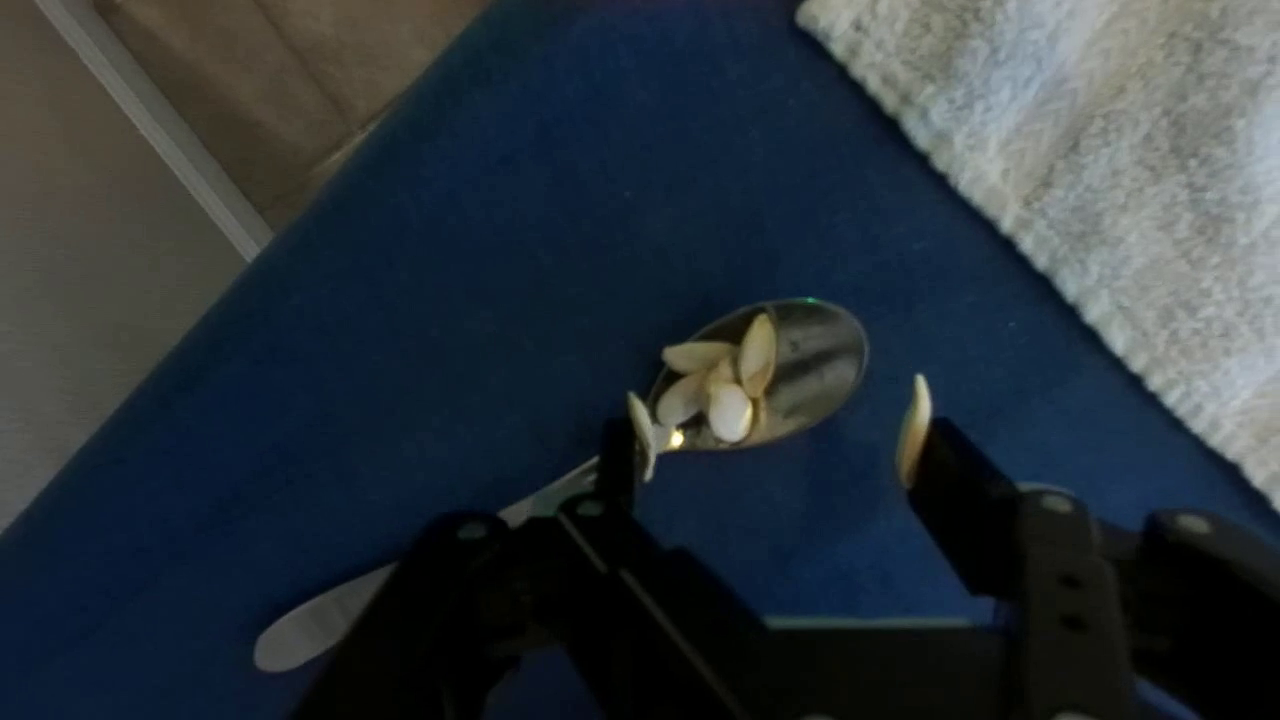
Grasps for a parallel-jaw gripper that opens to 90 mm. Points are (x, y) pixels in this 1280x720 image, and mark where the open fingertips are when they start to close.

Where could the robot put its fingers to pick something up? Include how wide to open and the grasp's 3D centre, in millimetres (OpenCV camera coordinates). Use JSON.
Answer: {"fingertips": [[685, 254], [820, 481]], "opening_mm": 66, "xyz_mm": [27, 2, 178]}

